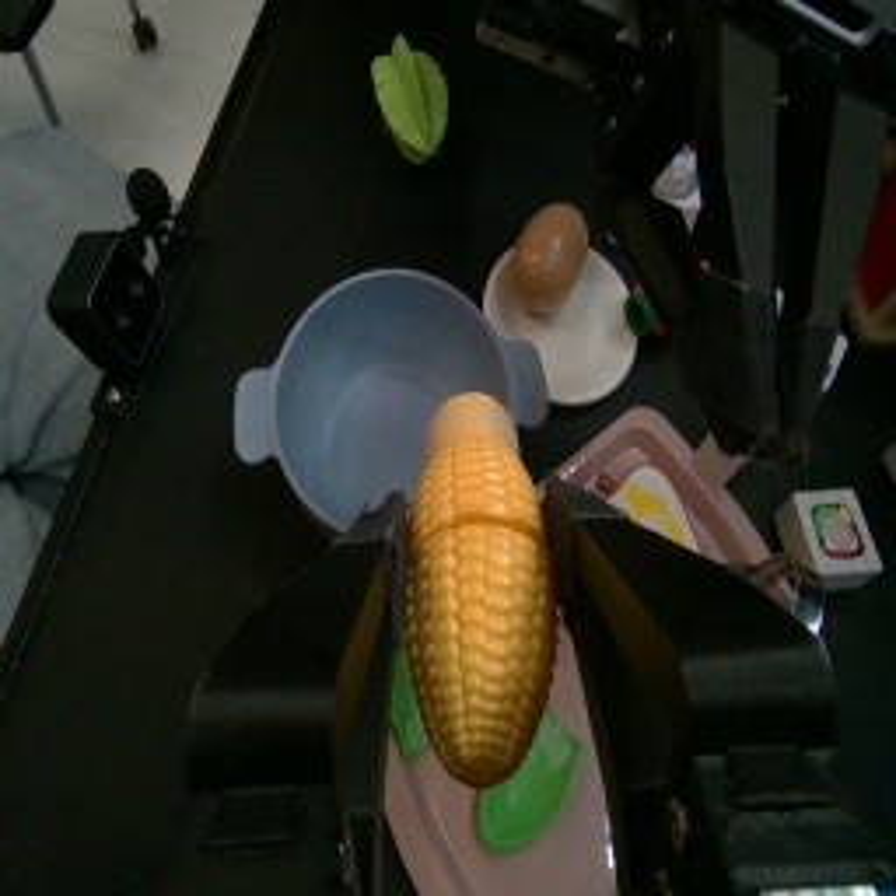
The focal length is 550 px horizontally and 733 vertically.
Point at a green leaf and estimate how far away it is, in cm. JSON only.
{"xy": [414, 99], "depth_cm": 39.5}
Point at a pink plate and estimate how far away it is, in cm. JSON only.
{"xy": [687, 463], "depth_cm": 30.8}
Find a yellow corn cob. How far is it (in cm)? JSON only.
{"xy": [474, 561], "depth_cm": 11.7}
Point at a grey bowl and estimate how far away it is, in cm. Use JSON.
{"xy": [379, 386], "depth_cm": 32.5}
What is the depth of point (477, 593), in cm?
11.4
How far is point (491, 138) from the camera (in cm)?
41.7
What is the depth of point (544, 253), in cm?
32.9
